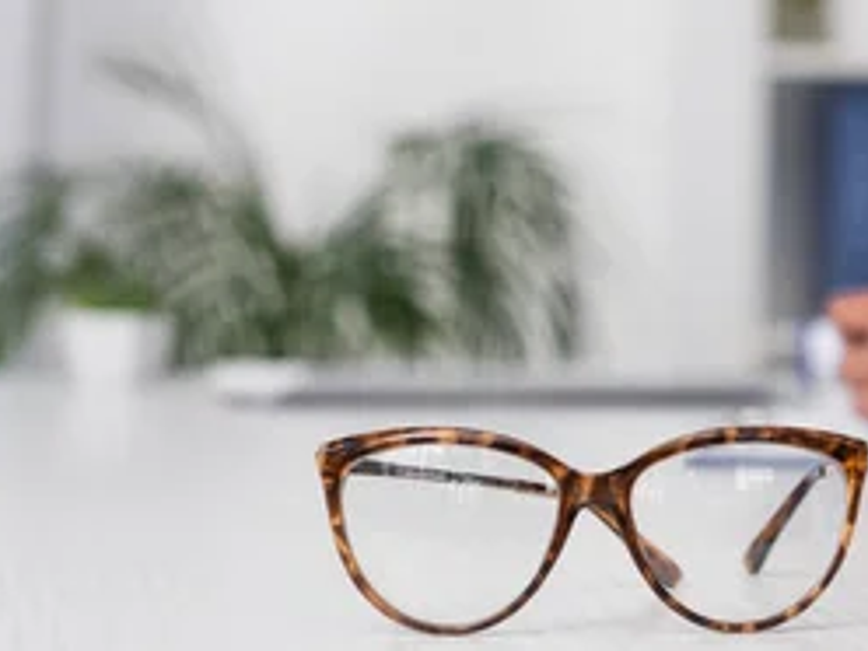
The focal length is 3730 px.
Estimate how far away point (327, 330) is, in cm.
286.6
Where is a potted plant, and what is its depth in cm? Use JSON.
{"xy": [232, 264], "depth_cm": 292.5}
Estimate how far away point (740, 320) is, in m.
3.265
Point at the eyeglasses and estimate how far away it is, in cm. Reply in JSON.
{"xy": [526, 505], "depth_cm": 98.5}
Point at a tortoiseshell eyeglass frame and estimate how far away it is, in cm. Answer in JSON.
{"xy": [589, 498], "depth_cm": 97.6}
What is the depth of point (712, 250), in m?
3.250
